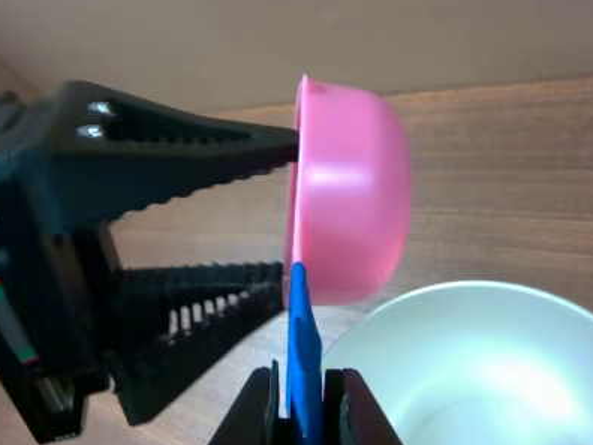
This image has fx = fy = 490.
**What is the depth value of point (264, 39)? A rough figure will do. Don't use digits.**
Fifty centimetres.

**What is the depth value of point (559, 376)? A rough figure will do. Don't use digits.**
Twenty-three centimetres.

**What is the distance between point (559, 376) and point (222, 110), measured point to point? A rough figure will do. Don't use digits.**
Fifty-two centimetres.

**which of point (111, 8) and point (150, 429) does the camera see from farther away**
Point (111, 8).

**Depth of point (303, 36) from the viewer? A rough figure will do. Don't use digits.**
Forty-eight centimetres.

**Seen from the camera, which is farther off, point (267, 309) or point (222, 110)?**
Point (222, 110).

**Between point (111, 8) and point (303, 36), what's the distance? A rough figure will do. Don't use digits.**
Twenty-four centimetres.

